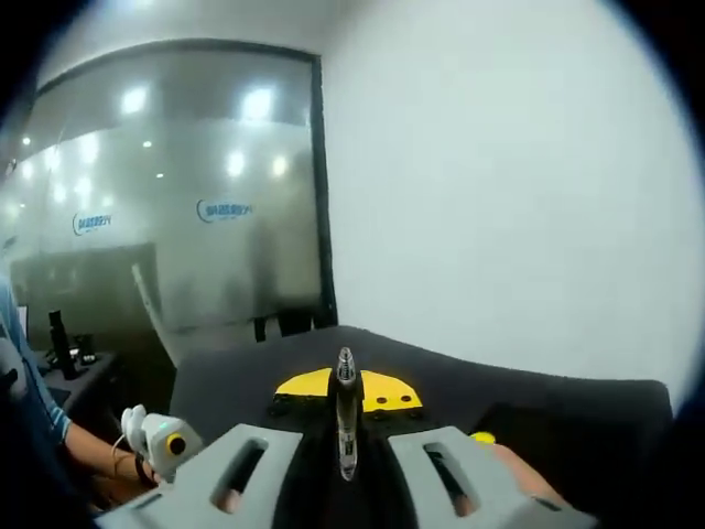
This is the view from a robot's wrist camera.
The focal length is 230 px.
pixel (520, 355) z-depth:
39.6 centimetres
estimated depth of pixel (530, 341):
37.7 centimetres
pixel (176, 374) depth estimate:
47.6 centimetres
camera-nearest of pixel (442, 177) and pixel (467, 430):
pixel (467, 430)
